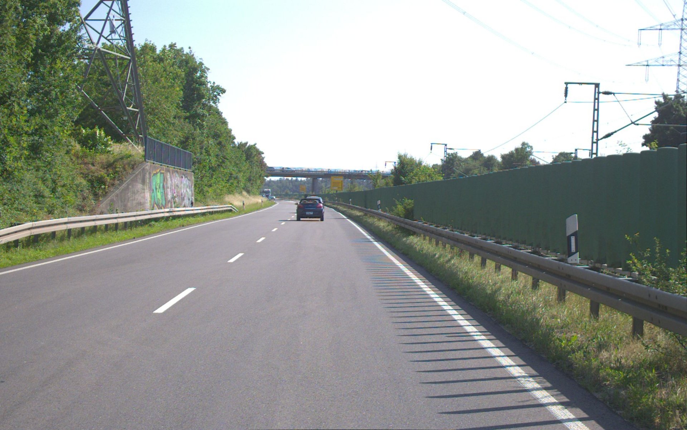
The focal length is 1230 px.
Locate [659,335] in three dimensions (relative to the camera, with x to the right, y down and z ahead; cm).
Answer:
(319, 124, 1228)

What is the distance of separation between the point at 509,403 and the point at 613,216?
4.96m

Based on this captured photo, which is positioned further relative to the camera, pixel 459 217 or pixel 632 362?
pixel 459 217

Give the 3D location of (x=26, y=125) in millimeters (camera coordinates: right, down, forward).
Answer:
(-10275, -2750, 39999)

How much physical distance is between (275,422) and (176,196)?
4871cm

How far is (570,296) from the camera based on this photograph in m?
16.0

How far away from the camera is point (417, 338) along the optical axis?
13.0m

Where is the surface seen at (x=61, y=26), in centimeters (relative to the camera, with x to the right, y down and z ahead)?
(-1112, -725, 4865)

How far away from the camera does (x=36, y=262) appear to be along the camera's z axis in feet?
84.7

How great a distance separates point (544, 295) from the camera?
56.6 ft

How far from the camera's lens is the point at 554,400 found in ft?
30.9

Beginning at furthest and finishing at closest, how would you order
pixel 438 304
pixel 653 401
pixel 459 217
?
pixel 459 217
pixel 438 304
pixel 653 401

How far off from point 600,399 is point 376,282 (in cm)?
1202

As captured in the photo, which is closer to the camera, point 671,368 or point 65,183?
point 671,368

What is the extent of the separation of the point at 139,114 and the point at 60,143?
20.0 metres

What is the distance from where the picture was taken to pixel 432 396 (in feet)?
31.3

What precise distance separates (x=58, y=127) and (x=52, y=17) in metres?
4.37

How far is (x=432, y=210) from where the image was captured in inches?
1528

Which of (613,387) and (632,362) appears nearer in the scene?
(613,387)

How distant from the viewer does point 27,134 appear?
1609 inches

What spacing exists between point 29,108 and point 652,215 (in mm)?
30286

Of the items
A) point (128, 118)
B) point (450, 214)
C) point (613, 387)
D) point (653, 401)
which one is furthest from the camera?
point (128, 118)

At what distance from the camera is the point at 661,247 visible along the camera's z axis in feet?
38.3
